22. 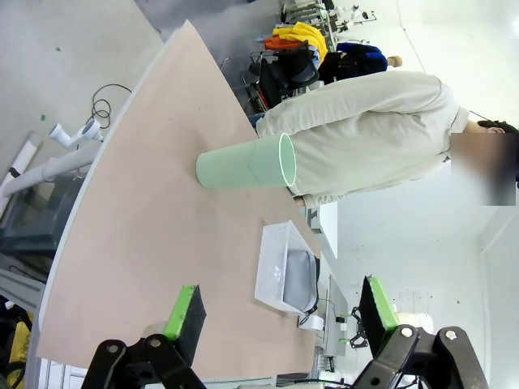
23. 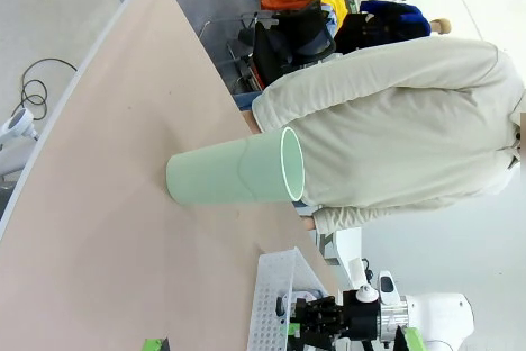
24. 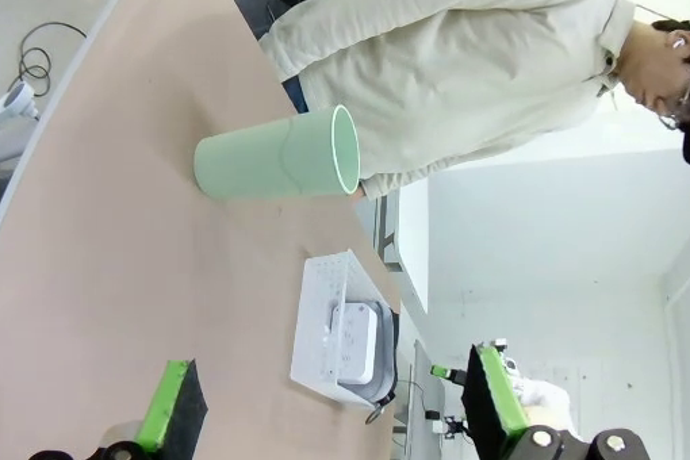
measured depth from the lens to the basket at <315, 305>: 0.72 meters
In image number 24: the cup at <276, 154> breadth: 0.07 meters
